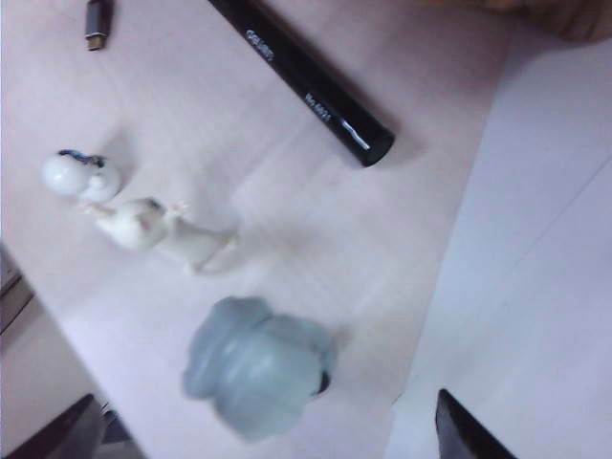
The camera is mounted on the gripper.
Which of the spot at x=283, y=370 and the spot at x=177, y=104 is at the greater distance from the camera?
spot at x=177, y=104

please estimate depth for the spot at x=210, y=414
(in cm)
17.8

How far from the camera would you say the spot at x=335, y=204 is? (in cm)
18.7

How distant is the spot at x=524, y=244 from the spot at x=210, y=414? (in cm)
14.0

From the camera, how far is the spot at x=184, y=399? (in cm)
18.2

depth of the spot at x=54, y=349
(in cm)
20.9

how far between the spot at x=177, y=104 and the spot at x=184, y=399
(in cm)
14.1

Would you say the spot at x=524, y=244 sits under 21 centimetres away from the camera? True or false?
true

